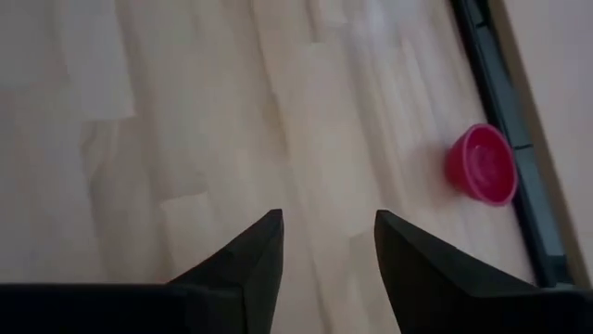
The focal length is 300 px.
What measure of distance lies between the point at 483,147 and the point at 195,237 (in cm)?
41.5

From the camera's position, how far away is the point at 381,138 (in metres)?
0.397

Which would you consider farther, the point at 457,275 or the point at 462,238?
the point at 462,238

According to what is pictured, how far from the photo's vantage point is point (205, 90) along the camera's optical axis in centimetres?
30.3

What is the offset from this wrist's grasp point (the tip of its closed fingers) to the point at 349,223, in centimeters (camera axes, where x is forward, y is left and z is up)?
(24.1, -4.9, -4.5)

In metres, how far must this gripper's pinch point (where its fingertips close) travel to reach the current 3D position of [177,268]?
0.204

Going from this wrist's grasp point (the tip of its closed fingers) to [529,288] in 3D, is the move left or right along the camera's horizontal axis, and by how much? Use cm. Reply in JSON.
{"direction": "right", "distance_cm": 3.4}

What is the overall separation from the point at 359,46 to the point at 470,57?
0.251m

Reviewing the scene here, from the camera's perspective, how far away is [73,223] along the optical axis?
23.5 centimetres

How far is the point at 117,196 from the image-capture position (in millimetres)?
252

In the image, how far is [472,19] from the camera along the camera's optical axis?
531 mm

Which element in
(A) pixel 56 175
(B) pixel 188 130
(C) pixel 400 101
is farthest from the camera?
(C) pixel 400 101

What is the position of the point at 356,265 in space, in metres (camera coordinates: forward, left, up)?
(0.343, -0.066, -0.111)

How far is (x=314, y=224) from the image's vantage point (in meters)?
0.330

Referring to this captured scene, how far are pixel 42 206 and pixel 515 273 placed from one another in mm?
605

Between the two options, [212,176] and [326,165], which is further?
[326,165]

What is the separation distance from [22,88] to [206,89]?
14.4cm

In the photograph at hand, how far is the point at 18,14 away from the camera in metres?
0.245

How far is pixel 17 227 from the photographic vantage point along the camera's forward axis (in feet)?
0.722

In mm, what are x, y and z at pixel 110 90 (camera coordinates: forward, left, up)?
(265, 167, 69)

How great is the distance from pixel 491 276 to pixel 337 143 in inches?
12.12

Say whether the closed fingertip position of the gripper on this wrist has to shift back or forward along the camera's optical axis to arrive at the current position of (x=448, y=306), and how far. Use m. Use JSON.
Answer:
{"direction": "back", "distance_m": 0.047}

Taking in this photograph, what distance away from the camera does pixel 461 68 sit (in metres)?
0.510

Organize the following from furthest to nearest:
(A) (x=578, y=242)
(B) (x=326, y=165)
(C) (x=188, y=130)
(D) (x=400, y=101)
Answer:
(A) (x=578, y=242) → (D) (x=400, y=101) → (B) (x=326, y=165) → (C) (x=188, y=130)

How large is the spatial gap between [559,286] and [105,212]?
636mm

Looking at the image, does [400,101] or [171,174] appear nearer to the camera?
[171,174]

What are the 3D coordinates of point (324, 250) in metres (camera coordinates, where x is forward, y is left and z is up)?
(0.329, -0.029, -0.090)
